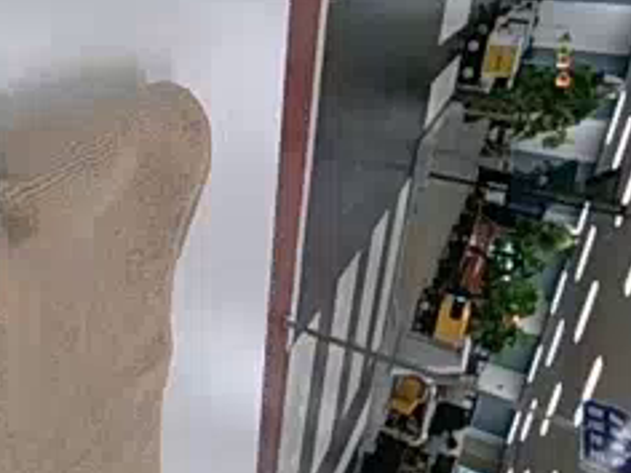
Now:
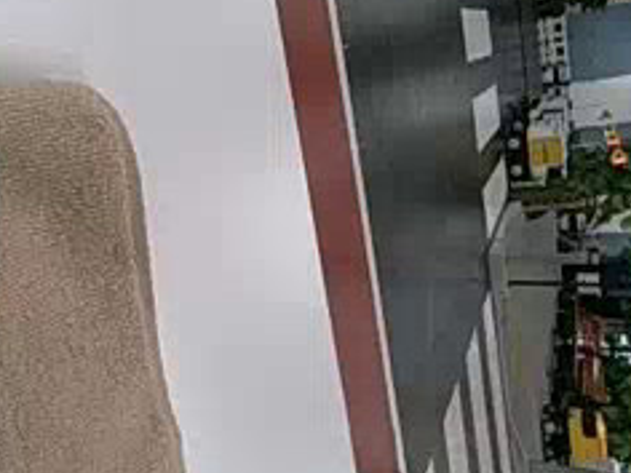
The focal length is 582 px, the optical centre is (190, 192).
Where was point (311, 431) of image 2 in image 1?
[245, 163]
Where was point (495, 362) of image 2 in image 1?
[397, 242]
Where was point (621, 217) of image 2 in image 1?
[545, 136]
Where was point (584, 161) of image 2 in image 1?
[530, 78]
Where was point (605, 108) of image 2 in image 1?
[567, 31]
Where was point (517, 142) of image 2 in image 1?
[476, 45]
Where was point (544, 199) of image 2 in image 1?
[483, 105]
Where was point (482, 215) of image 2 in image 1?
[425, 108]
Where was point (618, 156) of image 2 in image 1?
[563, 79]
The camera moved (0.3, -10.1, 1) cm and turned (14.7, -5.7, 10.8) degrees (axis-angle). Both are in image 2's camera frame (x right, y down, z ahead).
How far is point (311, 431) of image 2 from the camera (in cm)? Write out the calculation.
Same point in image 1: (245, 163)
Lens distortion: small
Corrected for the turn = (245, 163) rotated by (-14.7, 5.7, -10.8) degrees = (313, 298)
Shift in y = 298 - 431 = -133 px
Pixels from centre = 298 - 192 = 106 px
Depth = (focal length × move down - pixels from centre × move ahead) / shift = (582 × (-10.1) - 106 × 1) / (-133) = (-5878.2 - 106) / (-133) = -5984.2 / (-133) = 45.0 cm
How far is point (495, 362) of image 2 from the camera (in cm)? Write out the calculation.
Same point in image 1: (397, 242)
Lens distortion: small
Corrected for the turn = (397, 242) rotated by (-14.7, 5.7, -10.8) degrees = (498, 354)
Shift in y = 354 - 362 = -8 px, too small to triangulate
Depth by eye ≈ 582.4 cm
